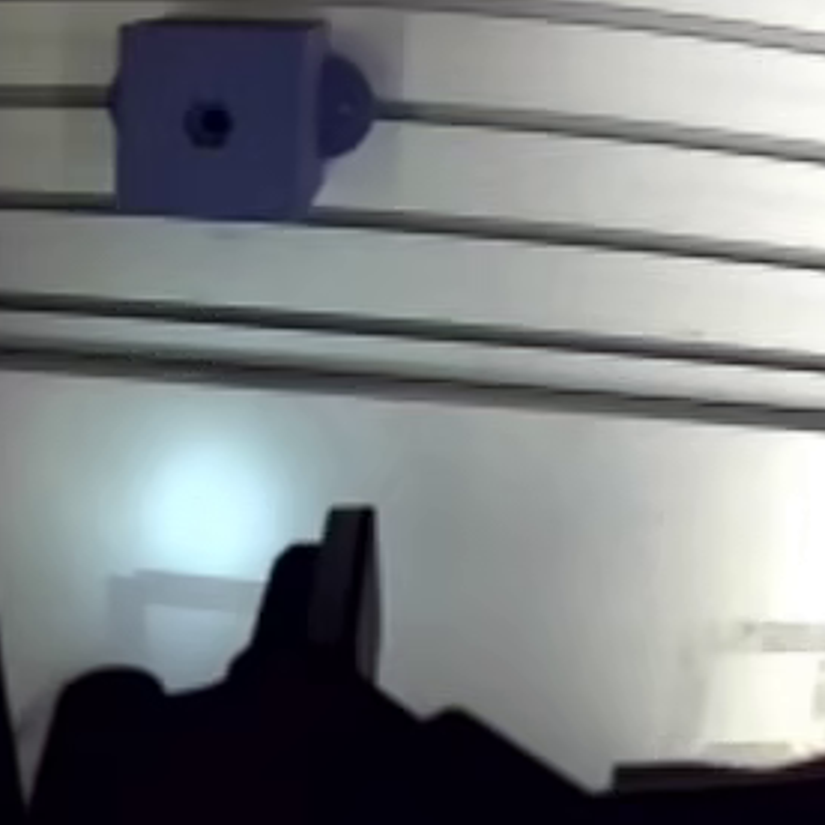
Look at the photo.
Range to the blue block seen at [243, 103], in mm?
Roughly 423 millimetres from the viewpoint.

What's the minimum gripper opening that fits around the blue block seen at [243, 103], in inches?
It's about 3.0 inches across.

